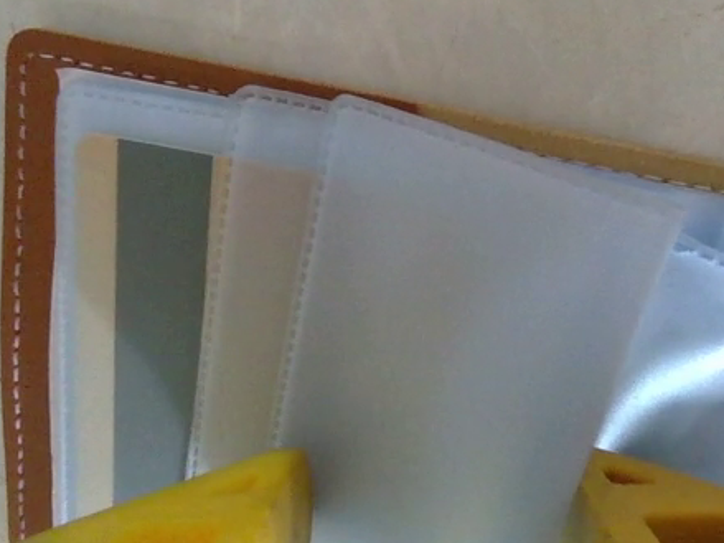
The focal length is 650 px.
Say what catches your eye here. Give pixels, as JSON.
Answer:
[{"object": "grey band", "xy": [147, 302]}]

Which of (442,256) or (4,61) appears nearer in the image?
(442,256)

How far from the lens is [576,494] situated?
79 mm

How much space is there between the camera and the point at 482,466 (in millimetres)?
82

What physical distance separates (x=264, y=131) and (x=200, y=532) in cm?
4.8

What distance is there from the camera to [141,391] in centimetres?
10.3

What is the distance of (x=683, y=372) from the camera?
0.079 meters

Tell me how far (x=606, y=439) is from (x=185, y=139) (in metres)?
0.070

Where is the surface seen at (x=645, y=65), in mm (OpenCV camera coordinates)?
(35, -25, 75)

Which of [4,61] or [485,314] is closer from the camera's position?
[485,314]

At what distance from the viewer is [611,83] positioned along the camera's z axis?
77 mm

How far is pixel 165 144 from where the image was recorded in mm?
93

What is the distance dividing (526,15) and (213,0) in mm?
42

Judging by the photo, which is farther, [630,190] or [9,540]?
[9,540]

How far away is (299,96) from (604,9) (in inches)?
1.60

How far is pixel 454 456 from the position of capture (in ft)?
0.271

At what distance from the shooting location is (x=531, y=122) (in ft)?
0.265

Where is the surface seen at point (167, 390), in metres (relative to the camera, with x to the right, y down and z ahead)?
(-0.029, 0.018, 0.100)
